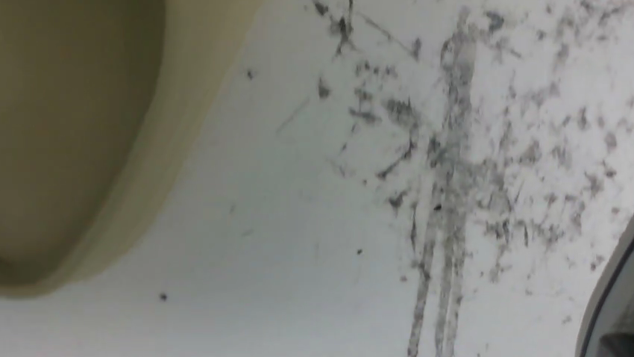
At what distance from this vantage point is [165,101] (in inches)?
8.70

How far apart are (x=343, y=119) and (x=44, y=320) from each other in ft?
0.467

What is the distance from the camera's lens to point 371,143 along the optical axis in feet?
0.860

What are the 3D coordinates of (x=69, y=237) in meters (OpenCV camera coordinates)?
(-0.086, 0.021, 0.244)

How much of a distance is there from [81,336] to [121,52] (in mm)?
114

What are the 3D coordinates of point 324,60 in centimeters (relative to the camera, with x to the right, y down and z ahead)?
(0.3, -4.5, 26.0)

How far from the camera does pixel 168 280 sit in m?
0.271

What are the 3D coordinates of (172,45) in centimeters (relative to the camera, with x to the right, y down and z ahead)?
(-4.4, -4.0, 21.3)

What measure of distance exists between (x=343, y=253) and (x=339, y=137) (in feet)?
0.150

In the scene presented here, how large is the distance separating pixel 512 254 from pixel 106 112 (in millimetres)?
161

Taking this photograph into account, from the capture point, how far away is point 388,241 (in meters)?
0.266

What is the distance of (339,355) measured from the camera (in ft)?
0.888

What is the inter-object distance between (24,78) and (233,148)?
0.245 feet

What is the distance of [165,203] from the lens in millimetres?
268

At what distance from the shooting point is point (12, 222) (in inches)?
9.97

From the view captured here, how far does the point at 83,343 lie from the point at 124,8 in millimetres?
132

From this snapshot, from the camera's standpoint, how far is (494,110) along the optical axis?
25.9cm

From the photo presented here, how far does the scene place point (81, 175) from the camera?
0.247 meters
